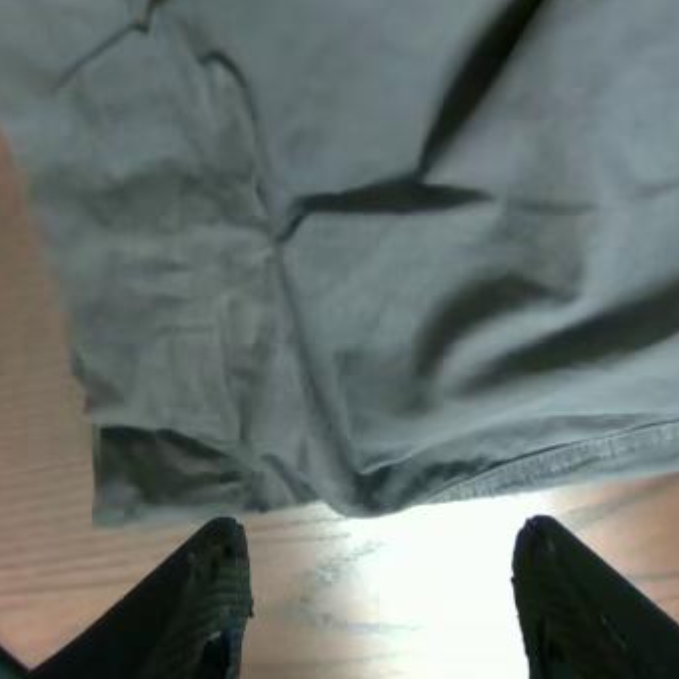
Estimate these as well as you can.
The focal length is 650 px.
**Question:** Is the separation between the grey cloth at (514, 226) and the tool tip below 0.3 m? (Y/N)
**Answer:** Y.

